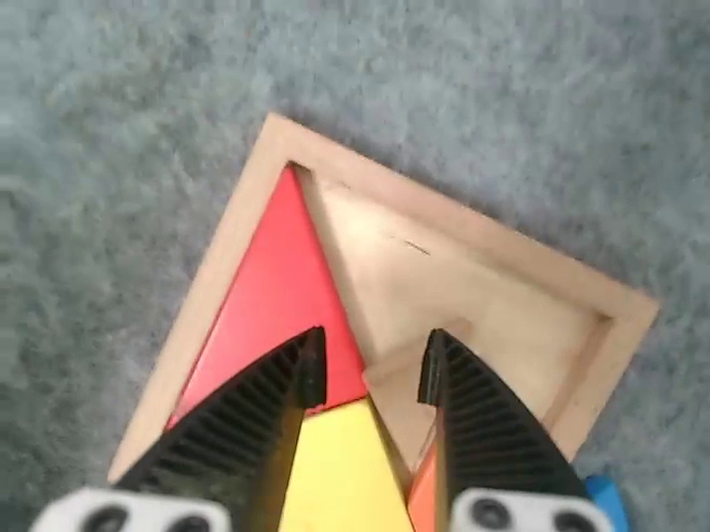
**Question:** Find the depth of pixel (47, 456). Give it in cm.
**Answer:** Around 16.2 cm

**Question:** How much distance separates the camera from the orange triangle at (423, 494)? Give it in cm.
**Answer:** Around 15.1 cm

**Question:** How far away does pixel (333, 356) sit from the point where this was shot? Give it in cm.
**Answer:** Around 14.7 cm

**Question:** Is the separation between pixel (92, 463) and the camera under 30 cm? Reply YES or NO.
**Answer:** YES

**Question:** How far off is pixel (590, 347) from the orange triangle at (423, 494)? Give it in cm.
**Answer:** Around 6.7 cm

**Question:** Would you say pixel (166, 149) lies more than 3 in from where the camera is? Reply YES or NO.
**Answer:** YES

